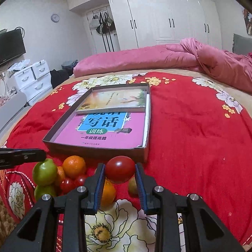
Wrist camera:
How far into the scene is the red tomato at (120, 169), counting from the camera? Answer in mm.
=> 104 mm.
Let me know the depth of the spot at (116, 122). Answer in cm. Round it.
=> 28 cm.
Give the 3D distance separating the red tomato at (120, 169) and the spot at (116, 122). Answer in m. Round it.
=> 0.19 m.
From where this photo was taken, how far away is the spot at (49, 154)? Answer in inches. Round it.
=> 9 in.
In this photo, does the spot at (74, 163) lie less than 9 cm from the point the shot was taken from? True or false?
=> False.
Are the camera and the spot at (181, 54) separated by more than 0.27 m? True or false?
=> True.
